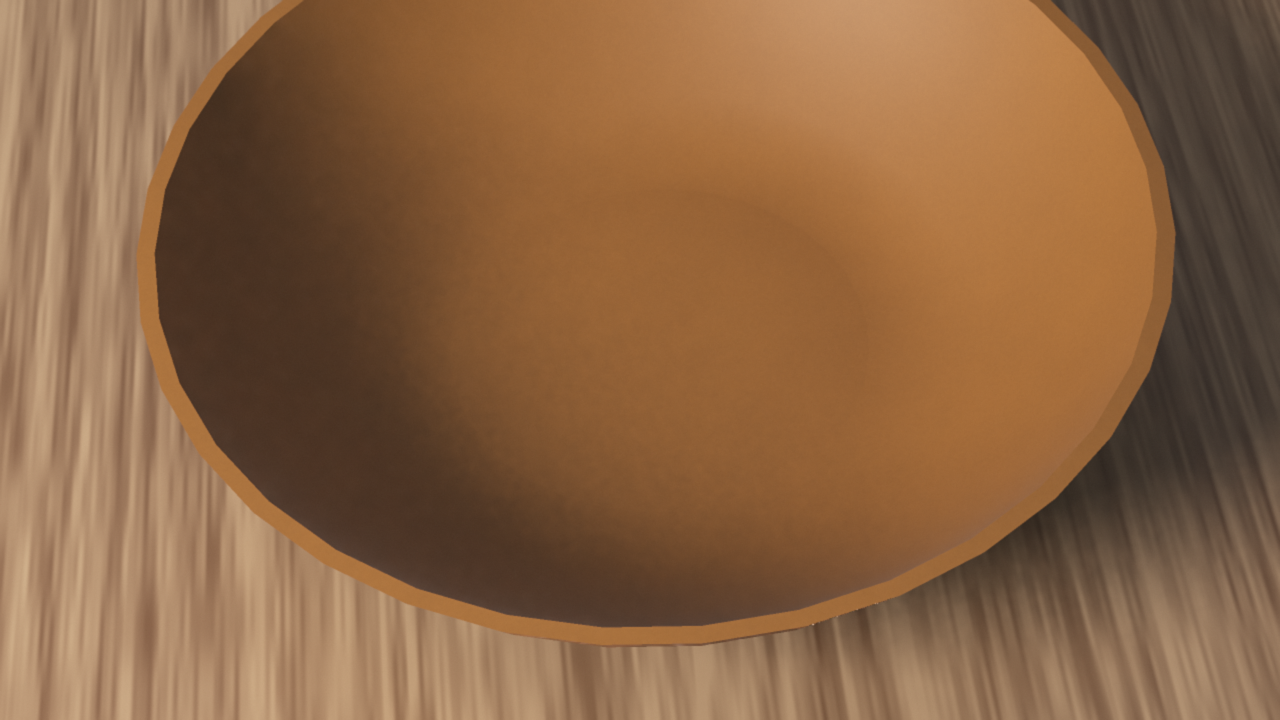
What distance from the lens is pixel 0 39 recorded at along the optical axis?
51.2 centimetres

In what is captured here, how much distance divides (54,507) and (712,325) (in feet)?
0.388

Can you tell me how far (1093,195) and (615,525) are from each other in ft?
0.326

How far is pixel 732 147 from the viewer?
47.9 centimetres

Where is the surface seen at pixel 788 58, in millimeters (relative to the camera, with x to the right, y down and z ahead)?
(28, -56, 478)

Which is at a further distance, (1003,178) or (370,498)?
(1003,178)

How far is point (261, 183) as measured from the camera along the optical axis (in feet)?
1.479

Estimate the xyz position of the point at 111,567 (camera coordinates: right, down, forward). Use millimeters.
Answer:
(-89, 35, 429)

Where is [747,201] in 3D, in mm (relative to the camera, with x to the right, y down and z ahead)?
(20, -29, 471)

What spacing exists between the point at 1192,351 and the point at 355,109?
0.156m

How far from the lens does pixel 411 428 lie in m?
0.440

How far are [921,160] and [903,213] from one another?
10 mm

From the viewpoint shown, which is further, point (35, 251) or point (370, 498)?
point (35, 251)

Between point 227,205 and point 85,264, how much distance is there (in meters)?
0.044

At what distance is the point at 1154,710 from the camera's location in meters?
0.404

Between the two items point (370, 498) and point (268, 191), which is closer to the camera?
point (370, 498)

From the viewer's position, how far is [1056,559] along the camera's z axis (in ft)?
1.388

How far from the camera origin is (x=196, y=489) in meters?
0.439

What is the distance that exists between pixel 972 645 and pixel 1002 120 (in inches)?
3.92

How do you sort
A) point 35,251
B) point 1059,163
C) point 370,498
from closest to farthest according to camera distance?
1. point 370,498
2. point 1059,163
3. point 35,251

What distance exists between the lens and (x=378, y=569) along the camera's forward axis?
382 millimetres

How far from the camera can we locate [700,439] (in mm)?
437

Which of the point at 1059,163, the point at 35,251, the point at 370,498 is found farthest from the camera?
the point at 35,251
